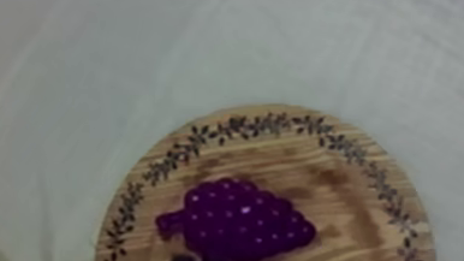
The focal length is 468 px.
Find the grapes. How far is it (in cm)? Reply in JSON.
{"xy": [238, 218], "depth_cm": 39.0}
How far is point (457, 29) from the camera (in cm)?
42.8
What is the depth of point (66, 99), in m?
0.53
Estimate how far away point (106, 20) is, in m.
0.54
